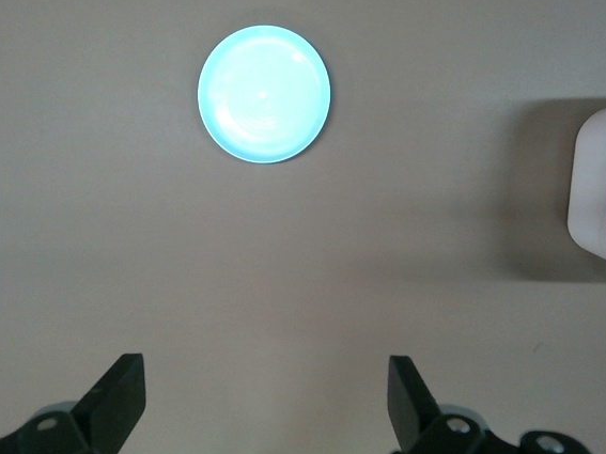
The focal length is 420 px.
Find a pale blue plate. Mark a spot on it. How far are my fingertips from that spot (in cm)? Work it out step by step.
Where the fingertips would meet: pixel (265, 379), depth ≈ 16.4 cm
Pale blue plate: pixel (263, 83), depth ≈ 58.0 cm
Ahead = object depth − fingertip depth = 58.0 − 16.4 = 41.6 cm
Right of the fingertips ≈ -3.0 cm
Down from the fingertips ≈ -25.7 cm
Total distance = √(ahead² + right² + down²) = √(41.6² + (-3.0)² + (-25.7)²) = 49.0 cm
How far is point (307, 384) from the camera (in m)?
0.66
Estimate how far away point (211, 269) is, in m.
0.64
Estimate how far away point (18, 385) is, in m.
0.70
